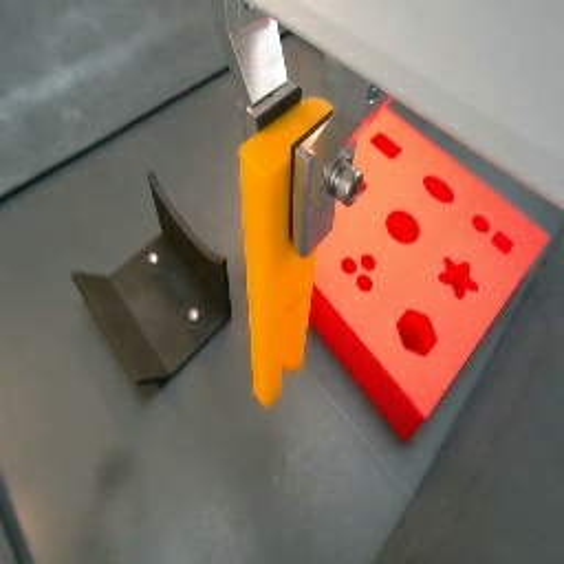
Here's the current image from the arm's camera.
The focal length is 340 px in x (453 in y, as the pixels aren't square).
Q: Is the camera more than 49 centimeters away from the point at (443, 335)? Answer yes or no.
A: no
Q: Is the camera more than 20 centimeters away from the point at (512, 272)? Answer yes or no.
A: yes
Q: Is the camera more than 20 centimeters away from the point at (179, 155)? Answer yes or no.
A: yes
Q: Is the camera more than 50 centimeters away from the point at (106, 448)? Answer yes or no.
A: no
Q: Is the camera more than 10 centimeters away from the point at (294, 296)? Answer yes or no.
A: yes
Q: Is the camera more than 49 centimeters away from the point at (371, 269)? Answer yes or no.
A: no
